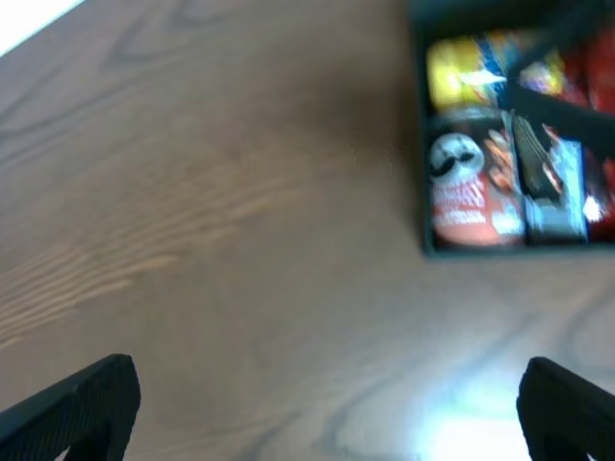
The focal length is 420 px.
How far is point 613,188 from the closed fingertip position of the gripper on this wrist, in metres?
0.250

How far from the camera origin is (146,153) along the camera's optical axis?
458 millimetres

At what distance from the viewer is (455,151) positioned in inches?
11.26

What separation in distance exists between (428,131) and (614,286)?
7.52 inches

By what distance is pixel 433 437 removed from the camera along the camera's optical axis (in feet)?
1.115

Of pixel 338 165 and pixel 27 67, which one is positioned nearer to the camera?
pixel 338 165

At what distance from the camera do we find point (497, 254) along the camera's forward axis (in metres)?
0.268

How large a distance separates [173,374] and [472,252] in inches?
12.22

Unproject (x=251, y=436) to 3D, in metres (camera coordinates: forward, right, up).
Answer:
(0.387, -0.051, -0.191)

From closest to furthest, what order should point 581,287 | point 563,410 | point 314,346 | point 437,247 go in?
point 563,410 < point 437,247 < point 581,287 < point 314,346

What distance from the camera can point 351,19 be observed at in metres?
0.403

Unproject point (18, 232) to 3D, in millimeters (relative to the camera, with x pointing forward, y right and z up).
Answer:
(500, -340, -2)

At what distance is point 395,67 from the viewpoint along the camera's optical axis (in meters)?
0.385

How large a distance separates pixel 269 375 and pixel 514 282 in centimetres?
23.1

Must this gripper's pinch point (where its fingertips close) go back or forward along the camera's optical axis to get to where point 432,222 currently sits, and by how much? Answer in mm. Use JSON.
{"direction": "forward", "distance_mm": 197}

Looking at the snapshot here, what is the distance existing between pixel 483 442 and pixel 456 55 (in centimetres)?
30.4

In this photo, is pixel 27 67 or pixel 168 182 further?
pixel 27 67

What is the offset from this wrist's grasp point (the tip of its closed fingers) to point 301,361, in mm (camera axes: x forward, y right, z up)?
(285, -8, -86)

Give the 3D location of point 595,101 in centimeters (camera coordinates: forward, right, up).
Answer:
(26.6, 19.1, 8.6)

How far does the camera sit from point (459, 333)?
0.343 metres

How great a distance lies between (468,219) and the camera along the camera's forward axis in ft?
0.916

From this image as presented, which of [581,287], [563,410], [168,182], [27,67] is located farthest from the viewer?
[27,67]

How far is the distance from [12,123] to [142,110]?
7.52 inches

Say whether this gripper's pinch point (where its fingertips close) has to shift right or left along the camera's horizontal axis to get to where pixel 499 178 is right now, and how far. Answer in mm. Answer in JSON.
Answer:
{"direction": "right", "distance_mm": 128}

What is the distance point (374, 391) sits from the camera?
0.358m

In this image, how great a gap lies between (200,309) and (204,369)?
5.8cm

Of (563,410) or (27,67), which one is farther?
(27,67)
